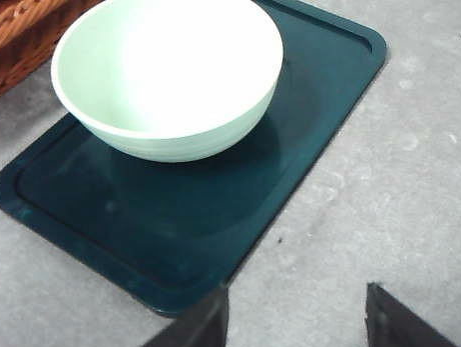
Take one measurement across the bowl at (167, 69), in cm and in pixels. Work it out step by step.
Physical size ≈ 12.7 cm
Edge pixels: (51, 72), (278, 72)
Apparent size = 278 - 51 = 227 px
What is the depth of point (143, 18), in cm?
30.6
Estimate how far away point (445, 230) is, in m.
0.281
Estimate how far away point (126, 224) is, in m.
0.274
